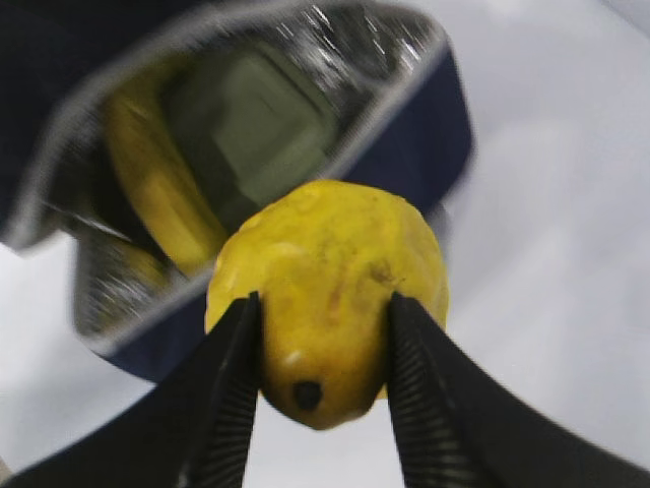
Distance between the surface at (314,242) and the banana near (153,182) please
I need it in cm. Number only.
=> 20.4
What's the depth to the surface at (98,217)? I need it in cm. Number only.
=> 30.0
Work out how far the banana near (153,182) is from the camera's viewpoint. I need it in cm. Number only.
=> 30.0
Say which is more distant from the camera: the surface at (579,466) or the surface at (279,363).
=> surface at (279,363)
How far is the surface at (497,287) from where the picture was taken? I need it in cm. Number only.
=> 37.6
